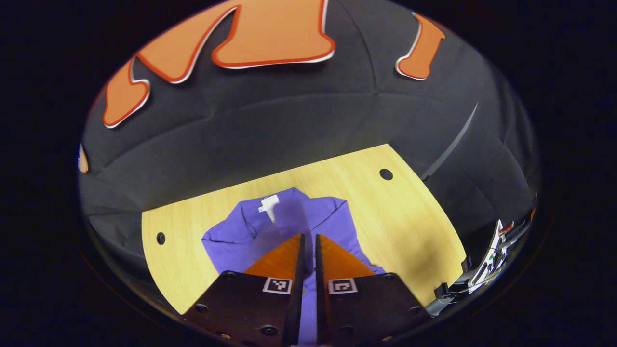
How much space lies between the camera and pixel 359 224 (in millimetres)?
407

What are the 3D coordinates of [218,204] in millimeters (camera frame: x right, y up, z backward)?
(-287, -95, -435)

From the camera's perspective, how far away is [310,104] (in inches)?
10.28

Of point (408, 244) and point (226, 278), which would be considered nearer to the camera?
point (226, 278)

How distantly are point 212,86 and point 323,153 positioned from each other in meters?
0.395

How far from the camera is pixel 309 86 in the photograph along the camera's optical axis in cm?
21.7

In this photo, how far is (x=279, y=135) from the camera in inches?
12.89

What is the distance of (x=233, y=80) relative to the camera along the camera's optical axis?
0.536 ft

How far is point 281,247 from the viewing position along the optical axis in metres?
0.118

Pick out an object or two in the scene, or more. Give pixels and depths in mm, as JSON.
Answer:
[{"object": "table", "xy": [409, 217], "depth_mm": 414}, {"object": "purple shirt", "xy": [231, 241], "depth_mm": 353}]

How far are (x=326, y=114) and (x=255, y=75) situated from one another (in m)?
0.182

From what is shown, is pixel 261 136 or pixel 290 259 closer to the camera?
pixel 290 259

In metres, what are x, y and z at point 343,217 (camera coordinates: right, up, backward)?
(0.101, -0.121, -0.400)

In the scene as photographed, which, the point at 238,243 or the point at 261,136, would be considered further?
the point at 238,243

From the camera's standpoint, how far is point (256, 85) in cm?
18.7

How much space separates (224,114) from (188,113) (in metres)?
0.069

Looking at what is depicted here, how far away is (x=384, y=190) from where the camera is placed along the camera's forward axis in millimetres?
483

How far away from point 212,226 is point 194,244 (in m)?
0.101
